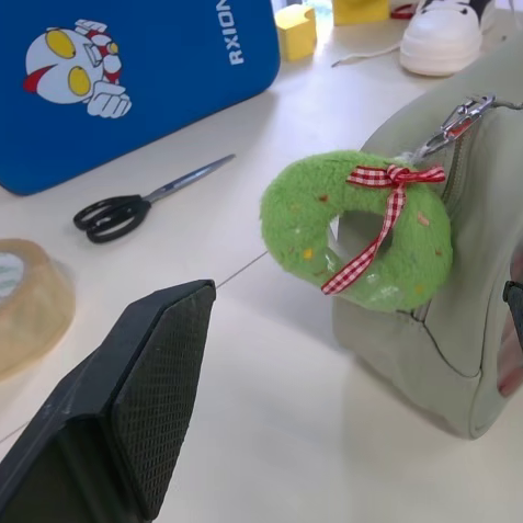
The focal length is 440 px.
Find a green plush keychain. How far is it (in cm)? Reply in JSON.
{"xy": [327, 185], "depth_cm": 15.7}
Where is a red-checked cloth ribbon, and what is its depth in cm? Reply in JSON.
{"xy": [395, 175], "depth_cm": 14.9}
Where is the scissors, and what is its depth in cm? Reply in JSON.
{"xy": [107, 219], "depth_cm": 38.5}
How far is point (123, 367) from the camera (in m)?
0.064
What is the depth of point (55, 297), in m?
0.308
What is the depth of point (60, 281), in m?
0.322
